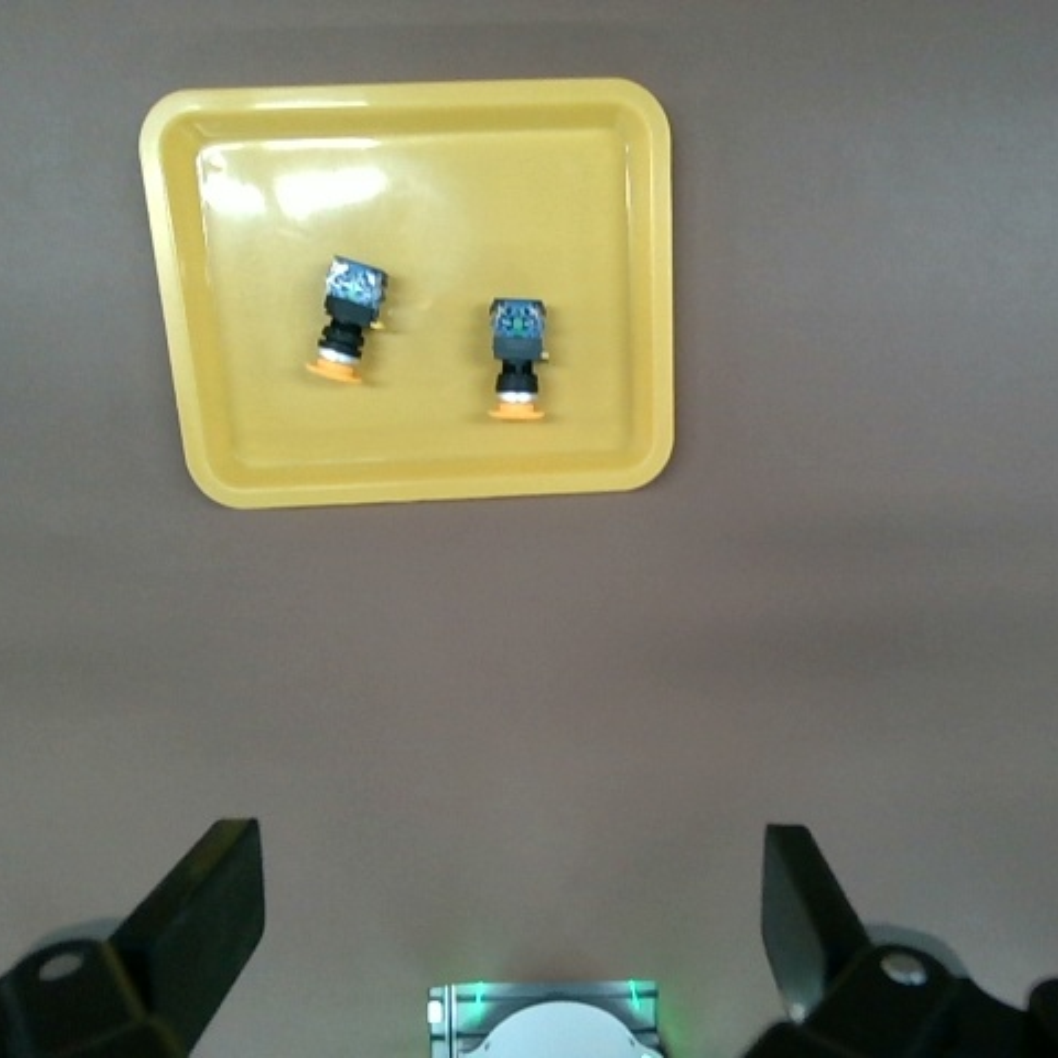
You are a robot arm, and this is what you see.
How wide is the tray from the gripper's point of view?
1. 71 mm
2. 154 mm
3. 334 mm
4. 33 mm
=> 3
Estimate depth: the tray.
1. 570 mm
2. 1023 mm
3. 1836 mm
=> 1
